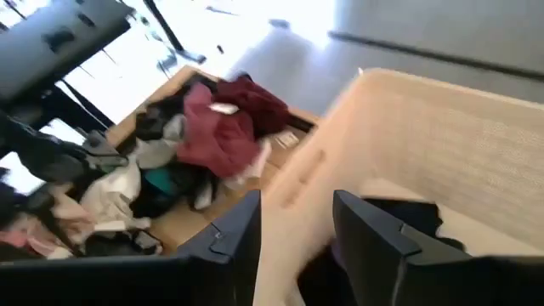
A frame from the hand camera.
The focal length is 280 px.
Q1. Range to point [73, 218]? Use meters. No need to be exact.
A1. Roughly 0.55m.

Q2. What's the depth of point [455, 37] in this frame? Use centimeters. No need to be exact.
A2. Maybe 179cm.

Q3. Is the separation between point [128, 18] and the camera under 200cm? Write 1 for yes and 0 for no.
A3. 1

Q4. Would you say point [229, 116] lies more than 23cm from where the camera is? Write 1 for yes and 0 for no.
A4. 1

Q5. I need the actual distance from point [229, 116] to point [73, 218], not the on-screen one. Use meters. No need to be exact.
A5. About 0.38m.

